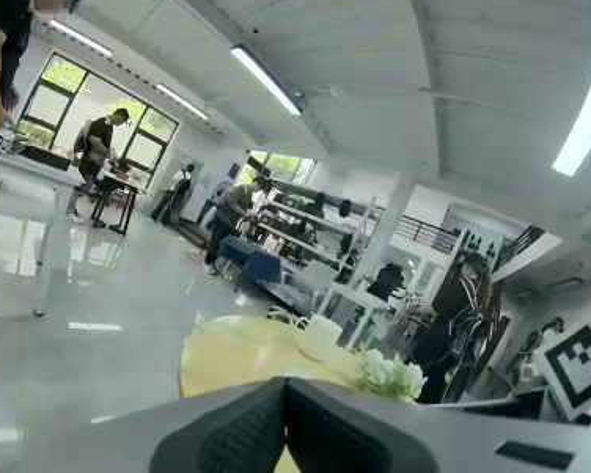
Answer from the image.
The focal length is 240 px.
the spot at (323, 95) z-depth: 2.965m
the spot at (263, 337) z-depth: 0.529m
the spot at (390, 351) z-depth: 2.954m
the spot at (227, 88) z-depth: 3.661m
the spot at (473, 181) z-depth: 2.901m
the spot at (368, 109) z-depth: 2.829m
